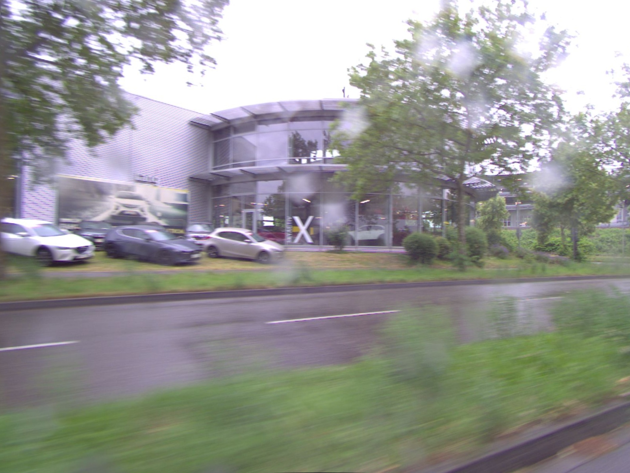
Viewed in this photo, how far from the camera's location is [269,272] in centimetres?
1206

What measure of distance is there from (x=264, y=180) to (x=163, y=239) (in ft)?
43.3

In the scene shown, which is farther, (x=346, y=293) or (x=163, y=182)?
(x=163, y=182)

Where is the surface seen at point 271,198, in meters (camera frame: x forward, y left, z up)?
(39.34, 4.42, 3.72)

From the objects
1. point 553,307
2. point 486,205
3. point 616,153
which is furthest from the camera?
point 486,205

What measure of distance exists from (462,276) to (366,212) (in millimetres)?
38478

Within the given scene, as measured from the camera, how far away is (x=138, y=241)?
652 inches

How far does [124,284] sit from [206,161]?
21113mm

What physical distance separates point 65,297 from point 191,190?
21204mm

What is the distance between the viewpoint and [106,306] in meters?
8.38

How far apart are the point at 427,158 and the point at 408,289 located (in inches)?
368

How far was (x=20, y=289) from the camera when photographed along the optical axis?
8.24 meters

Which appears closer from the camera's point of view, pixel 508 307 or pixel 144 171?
pixel 508 307

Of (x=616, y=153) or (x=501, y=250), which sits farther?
(x=501, y=250)

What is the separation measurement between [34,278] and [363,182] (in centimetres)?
1147

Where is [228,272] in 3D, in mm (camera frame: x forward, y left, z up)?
(10875, 2408, -976)

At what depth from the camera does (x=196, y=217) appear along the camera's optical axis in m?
28.7

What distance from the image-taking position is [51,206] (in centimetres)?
2243

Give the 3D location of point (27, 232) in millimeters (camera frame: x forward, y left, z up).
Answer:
(14888, 10853, 135)

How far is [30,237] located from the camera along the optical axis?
1465 cm

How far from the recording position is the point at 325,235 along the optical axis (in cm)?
2282

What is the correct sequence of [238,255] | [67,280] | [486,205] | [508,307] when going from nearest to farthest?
[508,307], [67,280], [238,255], [486,205]

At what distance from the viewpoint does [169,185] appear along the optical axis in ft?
89.1
